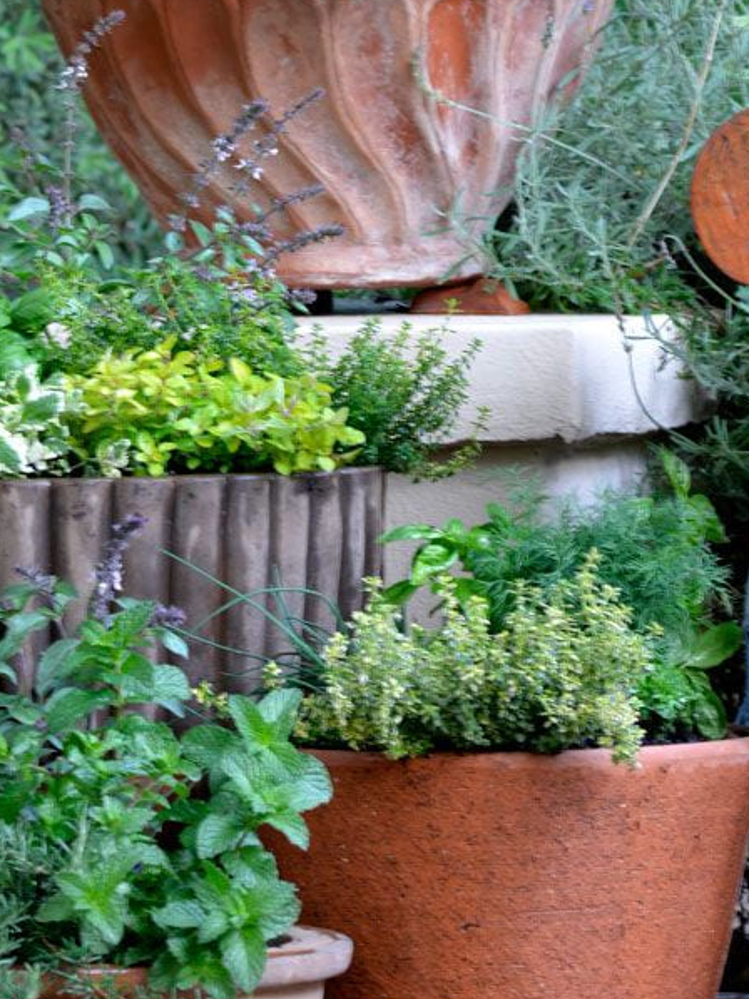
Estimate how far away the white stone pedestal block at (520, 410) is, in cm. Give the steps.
Edge pixels: (301, 341), (680, 343)
Actual size ~ 37.1 cm
Size in the image = sqrt((680 - 301)**2 + (343 - 341)**2) = 379 px
Focal length ~ 6790 px
Depth = focal length * actual size / size in the image = 6790 * 37.1 / 379 = 664.7 cm
